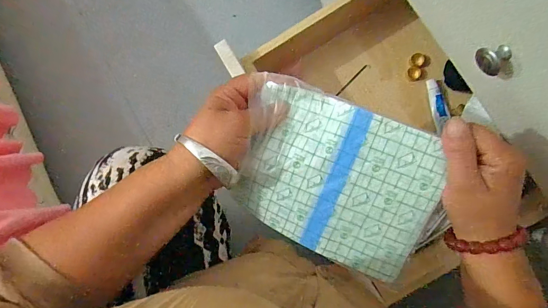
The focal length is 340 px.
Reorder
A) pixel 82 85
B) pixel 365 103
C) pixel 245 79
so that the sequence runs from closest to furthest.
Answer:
pixel 245 79 < pixel 365 103 < pixel 82 85

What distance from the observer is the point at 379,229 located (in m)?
0.286

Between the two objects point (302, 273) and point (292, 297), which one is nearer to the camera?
point (292, 297)

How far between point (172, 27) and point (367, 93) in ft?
1.559

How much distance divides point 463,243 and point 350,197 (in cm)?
9.6

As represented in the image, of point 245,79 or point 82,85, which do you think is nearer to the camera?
point 245,79

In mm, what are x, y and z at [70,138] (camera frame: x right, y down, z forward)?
(-452, -35, 756)

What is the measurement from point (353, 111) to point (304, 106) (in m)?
0.041

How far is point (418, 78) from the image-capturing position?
0.496 meters

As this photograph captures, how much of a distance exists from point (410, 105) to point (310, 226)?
28.8cm

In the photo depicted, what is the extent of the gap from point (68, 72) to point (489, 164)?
2.781ft

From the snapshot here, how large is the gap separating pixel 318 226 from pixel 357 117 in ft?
0.323

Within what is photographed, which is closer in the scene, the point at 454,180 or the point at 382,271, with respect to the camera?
the point at 454,180

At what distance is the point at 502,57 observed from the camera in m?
0.296

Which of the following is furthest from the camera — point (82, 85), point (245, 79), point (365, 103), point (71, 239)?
point (82, 85)

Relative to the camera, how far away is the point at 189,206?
280mm

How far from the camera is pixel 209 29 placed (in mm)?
733

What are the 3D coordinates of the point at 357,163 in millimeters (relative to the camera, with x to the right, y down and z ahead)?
(67, 7, 276)

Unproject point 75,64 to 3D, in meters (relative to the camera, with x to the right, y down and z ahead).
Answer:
(-0.456, -0.205, 0.784)

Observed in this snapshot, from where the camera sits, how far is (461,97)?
1.579 ft

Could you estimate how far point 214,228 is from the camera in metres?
0.372

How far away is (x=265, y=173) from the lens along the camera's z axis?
0.963 ft

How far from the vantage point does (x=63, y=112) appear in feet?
2.543
